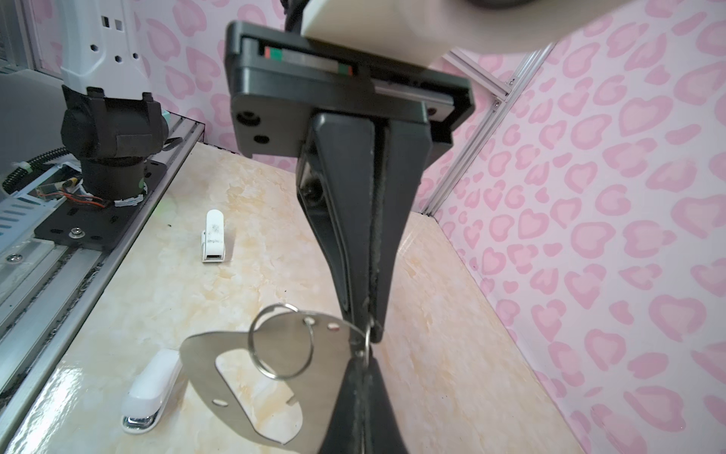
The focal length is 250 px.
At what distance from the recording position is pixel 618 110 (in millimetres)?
516

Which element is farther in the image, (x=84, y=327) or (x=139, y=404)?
(x=84, y=327)

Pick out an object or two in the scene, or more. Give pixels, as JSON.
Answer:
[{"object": "keyring", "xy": [199, 352]}]

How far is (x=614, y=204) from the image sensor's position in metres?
0.490

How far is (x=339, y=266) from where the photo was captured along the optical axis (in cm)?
11.6

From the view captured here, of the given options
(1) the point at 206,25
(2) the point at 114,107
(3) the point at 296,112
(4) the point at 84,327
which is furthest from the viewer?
(1) the point at 206,25

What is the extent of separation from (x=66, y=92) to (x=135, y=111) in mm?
54

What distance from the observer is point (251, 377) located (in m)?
0.287

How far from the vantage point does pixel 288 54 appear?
0.280 feet

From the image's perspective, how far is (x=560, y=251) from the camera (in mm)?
551

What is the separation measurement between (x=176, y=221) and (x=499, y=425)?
1.892 feet

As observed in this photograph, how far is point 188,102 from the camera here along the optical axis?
0.601 meters

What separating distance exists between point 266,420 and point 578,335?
1.868 ft

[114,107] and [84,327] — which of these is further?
[114,107]

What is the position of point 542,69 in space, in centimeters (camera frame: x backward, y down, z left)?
(-67.1, -39.2, -48.0)

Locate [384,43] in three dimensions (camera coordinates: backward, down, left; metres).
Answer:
(-0.091, -0.062, -0.009)

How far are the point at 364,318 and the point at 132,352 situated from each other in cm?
29.4

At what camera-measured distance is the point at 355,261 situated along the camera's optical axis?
0.309 feet
